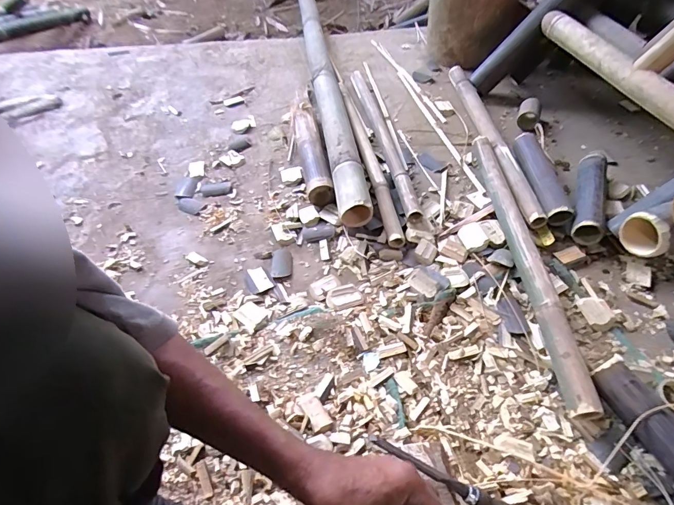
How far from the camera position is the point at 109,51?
4.428ft

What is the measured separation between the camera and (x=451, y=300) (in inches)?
27.21

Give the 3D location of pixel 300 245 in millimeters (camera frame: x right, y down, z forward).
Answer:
(-75, -14, 800)

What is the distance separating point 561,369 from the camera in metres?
0.57

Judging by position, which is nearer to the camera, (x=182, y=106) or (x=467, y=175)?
(x=467, y=175)

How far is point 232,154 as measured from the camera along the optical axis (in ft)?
3.24

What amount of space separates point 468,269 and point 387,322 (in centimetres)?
19.5

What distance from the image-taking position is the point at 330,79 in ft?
3.60

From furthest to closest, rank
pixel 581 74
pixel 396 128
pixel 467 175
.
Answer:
pixel 581 74, pixel 396 128, pixel 467 175

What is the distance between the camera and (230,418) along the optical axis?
344mm

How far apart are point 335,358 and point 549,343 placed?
1.116 ft

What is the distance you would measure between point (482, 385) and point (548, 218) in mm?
378

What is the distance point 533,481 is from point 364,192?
533 millimetres

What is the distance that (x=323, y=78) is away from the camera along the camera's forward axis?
1095 millimetres

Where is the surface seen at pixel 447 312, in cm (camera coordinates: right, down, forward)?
(19.4, 10.5, 68.1)

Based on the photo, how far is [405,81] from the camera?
121.2cm

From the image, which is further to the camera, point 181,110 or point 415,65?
point 415,65

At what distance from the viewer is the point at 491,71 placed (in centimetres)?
107.1

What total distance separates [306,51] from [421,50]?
388 mm

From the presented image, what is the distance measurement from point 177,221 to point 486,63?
91.7cm

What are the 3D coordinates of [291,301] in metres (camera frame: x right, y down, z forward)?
(-0.083, 0.091, 0.715)

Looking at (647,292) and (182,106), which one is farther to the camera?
(182,106)

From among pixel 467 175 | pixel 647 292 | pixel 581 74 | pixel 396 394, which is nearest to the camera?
pixel 396 394
